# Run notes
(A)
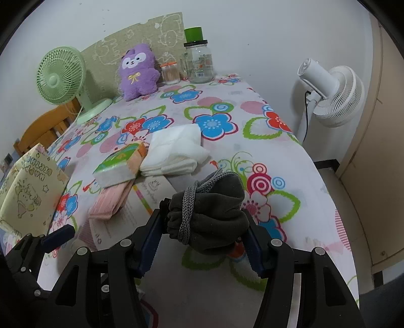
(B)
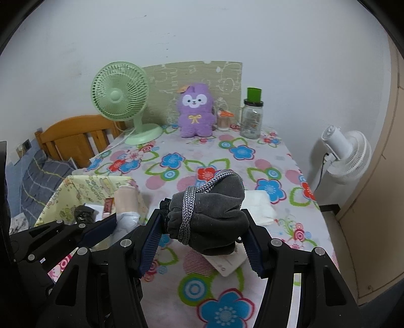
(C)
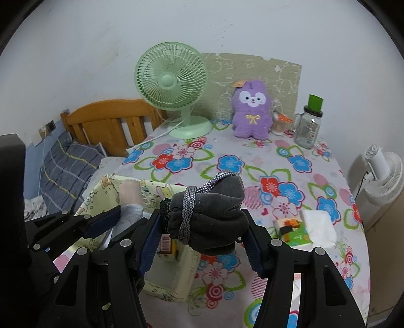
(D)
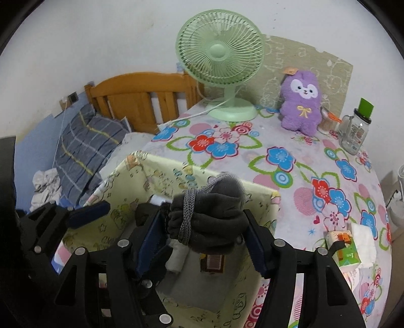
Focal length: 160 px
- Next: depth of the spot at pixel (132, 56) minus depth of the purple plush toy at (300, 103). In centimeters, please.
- 21 centimeters
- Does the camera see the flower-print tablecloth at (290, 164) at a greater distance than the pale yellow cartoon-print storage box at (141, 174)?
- yep
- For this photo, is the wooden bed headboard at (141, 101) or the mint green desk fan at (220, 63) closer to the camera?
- the mint green desk fan
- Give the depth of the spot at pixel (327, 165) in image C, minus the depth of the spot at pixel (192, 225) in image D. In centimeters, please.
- 29 centimeters
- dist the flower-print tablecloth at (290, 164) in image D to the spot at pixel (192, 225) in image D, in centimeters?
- 30 centimeters
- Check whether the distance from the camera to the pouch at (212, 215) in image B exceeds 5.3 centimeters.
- yep
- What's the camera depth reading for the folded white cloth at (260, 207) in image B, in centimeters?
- 28 centimeters
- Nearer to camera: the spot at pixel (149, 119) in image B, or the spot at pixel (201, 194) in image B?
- the spot at pixel (201, 194) in image B
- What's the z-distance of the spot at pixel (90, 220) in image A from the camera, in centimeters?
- 14 centimeters
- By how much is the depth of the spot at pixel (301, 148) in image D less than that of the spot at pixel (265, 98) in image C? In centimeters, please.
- 11 centimeters
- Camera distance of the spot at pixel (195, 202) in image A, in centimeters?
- 10 centimeters
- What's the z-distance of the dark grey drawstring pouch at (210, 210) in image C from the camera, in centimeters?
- 10 centimeters
